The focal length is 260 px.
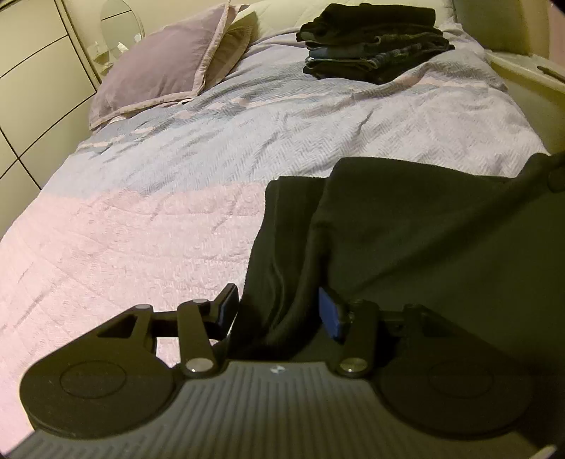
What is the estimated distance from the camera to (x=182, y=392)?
4.9 cm

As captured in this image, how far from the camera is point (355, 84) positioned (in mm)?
415

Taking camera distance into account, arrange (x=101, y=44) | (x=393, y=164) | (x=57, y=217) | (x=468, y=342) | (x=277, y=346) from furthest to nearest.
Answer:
1. (x=101, y=44)
2. (x=57, y=217)
3. (x=393, y=164)
4. (x=277, y=346)
5. (x=468, y=342)

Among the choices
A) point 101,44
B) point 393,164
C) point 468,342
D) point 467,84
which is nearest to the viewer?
point 468,342

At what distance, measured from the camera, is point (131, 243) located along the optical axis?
0.927 ft

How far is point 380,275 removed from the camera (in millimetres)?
154

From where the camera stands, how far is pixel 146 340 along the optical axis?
2.79 inches

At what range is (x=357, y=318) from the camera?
8.7 centimetres

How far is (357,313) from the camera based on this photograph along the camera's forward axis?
0.300ft

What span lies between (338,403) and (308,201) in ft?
0.511

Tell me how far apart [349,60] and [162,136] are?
42.6 centimetres

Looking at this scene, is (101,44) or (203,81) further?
(101,44)

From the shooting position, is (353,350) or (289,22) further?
(289,22)

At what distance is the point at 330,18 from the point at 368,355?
58.0 cm

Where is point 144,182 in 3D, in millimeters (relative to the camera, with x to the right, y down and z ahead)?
(-212, -73, 386)

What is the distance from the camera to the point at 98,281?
253mm

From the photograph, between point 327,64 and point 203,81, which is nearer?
point 327,64

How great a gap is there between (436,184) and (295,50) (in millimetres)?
724

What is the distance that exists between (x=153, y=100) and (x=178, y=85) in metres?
0.108

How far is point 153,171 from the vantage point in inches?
15.80

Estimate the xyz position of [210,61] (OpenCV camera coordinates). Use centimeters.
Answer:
(-19.8, -51.4, 68.6)

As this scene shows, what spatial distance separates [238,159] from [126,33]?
1569 millimetres

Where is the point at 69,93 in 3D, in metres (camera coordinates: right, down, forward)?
(-1.481, -0.967, 1.276)
